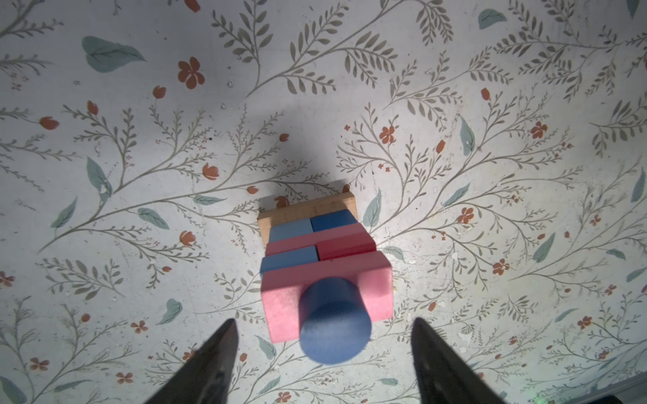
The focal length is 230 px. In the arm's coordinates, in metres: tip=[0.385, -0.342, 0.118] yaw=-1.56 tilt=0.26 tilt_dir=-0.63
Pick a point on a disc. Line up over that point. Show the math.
Disc: at (334, 325)
Going straight down, the gripper lands at: (322, 333)
Gap right in the image: about 0.005 m
Gap up in the image: about 0.006 m
Image right, in the arm's axes = (cos(yaw), sin(yaw)) = (cos(-1.56), sin(-1.56)) = (0.011, -1.000)
Image up, in the arm's axes = (-sin(yaw), cos(yaw)) = (1.000, 0.011)
Move = gap right * image right + gap up * image up = 0.005 * (0.011, -1.000) + 0.006 * (1.000, 0.011) = (0.006, -0.005) m
Goal = tip + move = (0.385, -0.342) + (0.006, -0.005) = (0.391, -0.347) m
Length of the move = sqrt(0.006^2 + (-0.005)^2) = 0.008 m
Lined up already (within 0.02 m)? 0.008 < 0.02, so yes
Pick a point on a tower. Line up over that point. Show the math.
Tower: at (329, 269)
Going straight down, the gripper lands at: (322, 333)
Gap right in the image: about 0.007 m
Gap up in the image: about 0.017 m
Image right, in the arm's axes = (cos(yaw), sin(yaw)) = (cos(-1.56), sin(-1.56)) = (0.011, -1.000)
Image up, in the arm's axes = (-sin(yaw), cos(yaw)) = (1.000, 0.011)
Move = gap right * image right + gap up * image up = 0.007 * (0.011, -1.000) + 0.017 * (1.000, 0.011) = (0.017, -0.007) m
Goal = tip + move = (0.385, -0.342) + (0.017, -0.007) = (0.402, -0.349) m
Length of the move = sqrt(0.017^2 + (-0.007)^2) = 0.018 m
Lined up already (within 0.02 m)? 0.018 < 0.02, so yes
